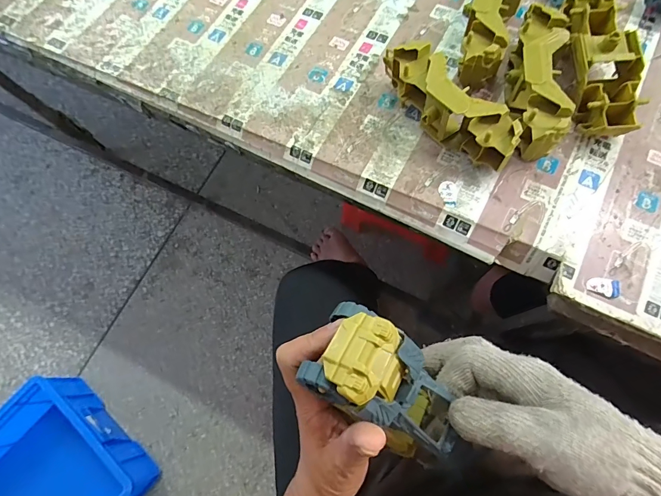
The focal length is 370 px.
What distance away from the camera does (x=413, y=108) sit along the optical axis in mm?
422

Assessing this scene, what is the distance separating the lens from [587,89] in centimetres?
35.4

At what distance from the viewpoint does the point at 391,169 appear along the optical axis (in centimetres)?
40.4

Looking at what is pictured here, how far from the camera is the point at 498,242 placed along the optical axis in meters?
0.367

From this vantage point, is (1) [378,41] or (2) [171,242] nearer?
(1) [378,41]

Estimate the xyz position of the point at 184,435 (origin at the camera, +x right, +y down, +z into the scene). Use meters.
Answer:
(-0.387, 0.505, 1.043)

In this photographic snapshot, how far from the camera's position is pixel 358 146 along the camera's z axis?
1.373ft

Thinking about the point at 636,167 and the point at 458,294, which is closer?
the point at 636,167

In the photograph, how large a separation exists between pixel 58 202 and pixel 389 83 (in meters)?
1.321

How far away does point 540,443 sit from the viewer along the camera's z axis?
0.708ft

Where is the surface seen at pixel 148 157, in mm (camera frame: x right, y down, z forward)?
(-612, -308, 1327)

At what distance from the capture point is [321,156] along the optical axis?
0.423m

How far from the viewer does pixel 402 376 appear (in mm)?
245

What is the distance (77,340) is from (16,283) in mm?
292

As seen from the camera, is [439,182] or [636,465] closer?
[636,465]

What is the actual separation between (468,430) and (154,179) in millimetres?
1113

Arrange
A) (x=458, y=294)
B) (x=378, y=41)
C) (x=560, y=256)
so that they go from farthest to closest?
1. (x=458, y=294)
2. (x=378, y=41)
3. (x=560, y=256)

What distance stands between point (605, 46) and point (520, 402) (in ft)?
1.174

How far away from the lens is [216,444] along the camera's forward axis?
40.13 inches

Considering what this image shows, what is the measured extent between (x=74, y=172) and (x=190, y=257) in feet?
1.784

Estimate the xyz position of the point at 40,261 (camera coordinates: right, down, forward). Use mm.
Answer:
(-909, 42, 1269)

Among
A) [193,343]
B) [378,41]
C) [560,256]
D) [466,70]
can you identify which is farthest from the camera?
[193,343]

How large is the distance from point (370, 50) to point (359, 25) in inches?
1.78
